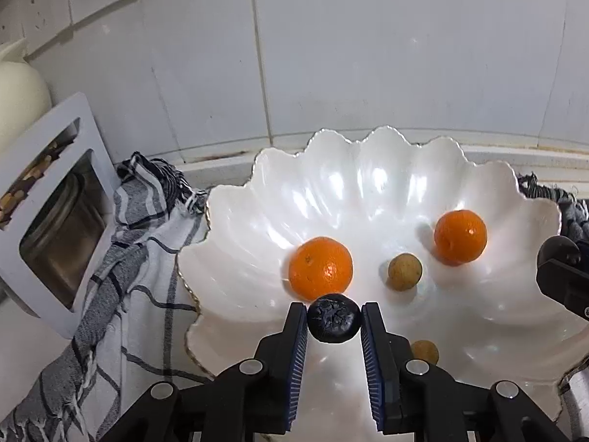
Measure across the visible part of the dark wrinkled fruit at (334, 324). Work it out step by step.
Actual size: about 2.1 cm
Edge pixels: (334, 293), (334, 343)
Size in the image = 343 - 293 = 50 px
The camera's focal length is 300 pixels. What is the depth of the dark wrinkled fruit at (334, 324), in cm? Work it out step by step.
Depth = focal length * actual size / size in the image = 300 * 2.1 / 50 = 12.6 cm
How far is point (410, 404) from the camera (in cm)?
6.5
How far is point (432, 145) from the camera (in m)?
0.28
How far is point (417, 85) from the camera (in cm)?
26.6
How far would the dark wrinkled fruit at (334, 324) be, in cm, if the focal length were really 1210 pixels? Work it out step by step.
Depth = focal length * actual size / size in the image = 1210 * 2.1 / 50 = 50.8 cm
